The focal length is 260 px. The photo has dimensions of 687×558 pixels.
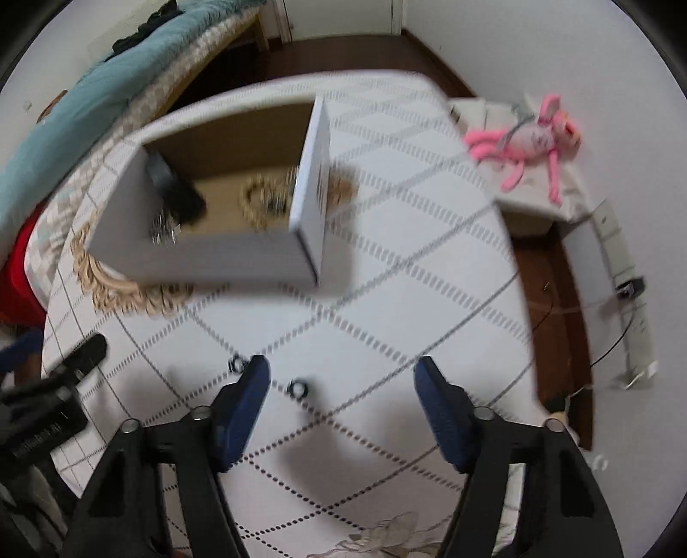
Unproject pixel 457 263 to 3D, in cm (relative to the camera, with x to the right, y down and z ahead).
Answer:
(8.6, -2.1, 18.2)

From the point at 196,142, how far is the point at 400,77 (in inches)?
11.27

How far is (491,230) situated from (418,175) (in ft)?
0.257

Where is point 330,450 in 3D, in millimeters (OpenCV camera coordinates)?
(-7, 101, 148)

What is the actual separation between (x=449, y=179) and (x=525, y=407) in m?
0.196

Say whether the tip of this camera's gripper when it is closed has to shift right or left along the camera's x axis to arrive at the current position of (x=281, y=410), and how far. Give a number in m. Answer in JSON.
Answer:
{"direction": "left", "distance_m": 0.040}

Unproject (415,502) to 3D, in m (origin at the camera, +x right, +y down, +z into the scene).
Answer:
(0.050, 0.141, 0.131)

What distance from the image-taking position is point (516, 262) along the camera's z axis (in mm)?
629

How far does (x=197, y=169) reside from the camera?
211 millimetres

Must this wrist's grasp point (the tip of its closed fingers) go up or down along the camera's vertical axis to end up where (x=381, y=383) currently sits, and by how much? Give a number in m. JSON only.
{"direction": "down", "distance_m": 0.022}

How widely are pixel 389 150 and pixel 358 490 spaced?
0.911 feet

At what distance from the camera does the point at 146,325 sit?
18.3cm

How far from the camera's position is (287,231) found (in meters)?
0.117

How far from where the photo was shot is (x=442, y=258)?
18.4 cm

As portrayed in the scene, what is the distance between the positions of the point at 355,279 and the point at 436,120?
0.211 meters

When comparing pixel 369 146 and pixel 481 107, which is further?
pixel 481 107

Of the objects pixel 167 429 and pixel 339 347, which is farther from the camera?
pixel 339 347

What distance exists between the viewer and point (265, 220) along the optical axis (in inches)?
7.97

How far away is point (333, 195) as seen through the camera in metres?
0.208

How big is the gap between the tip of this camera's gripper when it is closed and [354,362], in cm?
3.8

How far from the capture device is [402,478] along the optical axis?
13.8 cm

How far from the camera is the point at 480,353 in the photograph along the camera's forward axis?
16.0cm

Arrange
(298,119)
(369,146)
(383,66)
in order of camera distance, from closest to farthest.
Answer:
(298,119), (369,146), (383,66)

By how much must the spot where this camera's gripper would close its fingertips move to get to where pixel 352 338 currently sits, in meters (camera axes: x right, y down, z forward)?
(0.007, -0.006, 0.042)

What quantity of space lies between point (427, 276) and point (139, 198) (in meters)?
0.257

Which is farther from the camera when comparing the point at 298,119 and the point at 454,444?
the point at 298,119

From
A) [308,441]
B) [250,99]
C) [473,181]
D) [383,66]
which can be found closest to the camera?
[308,441]
